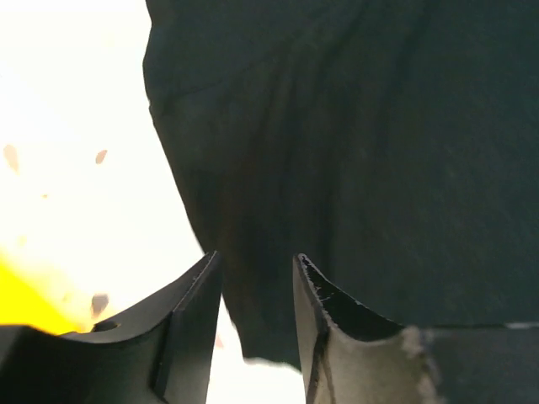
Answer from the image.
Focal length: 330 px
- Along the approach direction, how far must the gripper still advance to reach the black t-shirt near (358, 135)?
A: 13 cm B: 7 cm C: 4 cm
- B
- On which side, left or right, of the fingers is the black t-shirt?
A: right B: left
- A
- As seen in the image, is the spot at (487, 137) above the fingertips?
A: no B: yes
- B
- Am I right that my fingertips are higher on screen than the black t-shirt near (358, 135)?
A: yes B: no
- B
